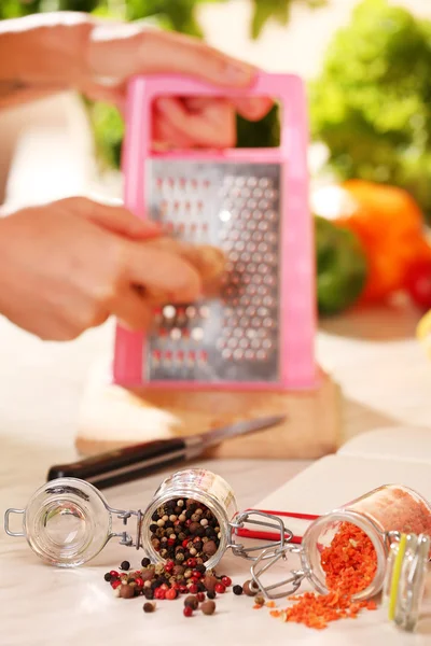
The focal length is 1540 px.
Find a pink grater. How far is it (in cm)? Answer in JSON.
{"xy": [247, 237], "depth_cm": 106.0}
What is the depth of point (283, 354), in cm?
106.4
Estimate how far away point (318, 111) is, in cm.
149.5
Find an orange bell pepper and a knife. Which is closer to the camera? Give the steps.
Orange bell pepper: at (384, 234), depth ~ 136.3 cm
Knife: at (153, 454), depth ~ 87.5 cm
Depths: 87.5 < 136.3
Closer: knife
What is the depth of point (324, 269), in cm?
130.3
